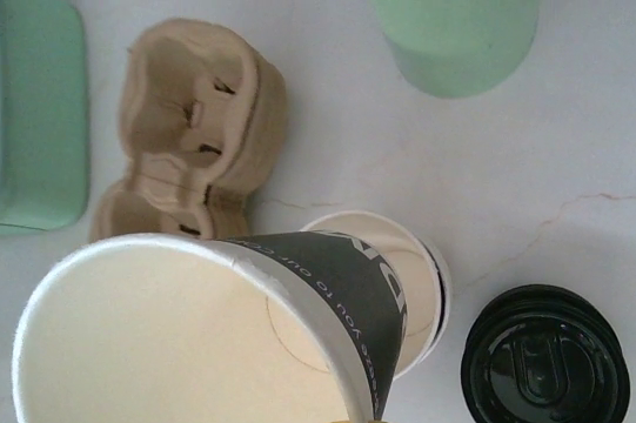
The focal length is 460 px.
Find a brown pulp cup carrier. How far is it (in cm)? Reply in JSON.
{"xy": [205, 99], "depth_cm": 34.7}
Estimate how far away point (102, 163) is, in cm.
43.8
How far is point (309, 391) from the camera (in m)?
0.16
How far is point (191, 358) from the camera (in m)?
0.14
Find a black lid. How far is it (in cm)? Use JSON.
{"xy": [543, 368], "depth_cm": 27.6}
